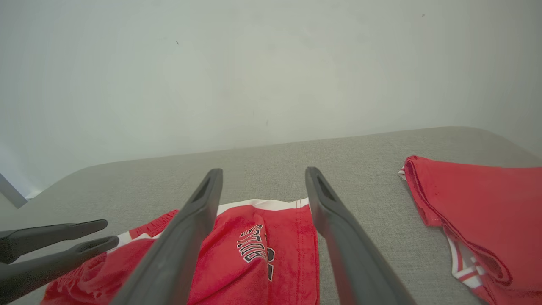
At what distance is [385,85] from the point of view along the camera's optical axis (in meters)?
0.495

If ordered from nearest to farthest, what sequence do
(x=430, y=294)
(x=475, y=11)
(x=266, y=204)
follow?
(x=430, y=294) < (x=266, y=204) < (x=475, y=11)

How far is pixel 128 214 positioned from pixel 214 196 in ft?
1.011

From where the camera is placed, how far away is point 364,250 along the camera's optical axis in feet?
0.214

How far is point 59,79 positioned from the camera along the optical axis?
1.964ft

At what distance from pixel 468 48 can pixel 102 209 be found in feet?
2.611

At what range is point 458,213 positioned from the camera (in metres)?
0.207

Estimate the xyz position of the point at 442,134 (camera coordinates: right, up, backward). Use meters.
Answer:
(0.318, 0.063, -0.383)

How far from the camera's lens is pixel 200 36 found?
493 millimetres

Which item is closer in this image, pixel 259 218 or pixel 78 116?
pixel 259 218

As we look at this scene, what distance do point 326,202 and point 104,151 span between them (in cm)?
89.6

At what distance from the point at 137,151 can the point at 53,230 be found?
0.606m

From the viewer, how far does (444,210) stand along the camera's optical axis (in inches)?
8.47

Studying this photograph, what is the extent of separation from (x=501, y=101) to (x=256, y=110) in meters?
0.603

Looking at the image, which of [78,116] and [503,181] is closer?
[503,181]

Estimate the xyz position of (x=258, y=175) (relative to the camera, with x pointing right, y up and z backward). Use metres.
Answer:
(-0.025, -0.012, -0.353)

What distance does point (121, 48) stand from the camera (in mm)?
531

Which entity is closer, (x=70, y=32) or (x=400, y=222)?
(x=400, y=222)

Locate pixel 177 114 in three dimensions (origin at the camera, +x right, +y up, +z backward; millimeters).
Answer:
(-284, 161, -612)

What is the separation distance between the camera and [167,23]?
488 millimetres

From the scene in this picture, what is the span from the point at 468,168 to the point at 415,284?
174mm

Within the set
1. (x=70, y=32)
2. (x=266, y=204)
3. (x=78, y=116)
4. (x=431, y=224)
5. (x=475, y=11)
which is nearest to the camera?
(x=431, y=224)

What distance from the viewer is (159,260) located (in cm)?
6.1
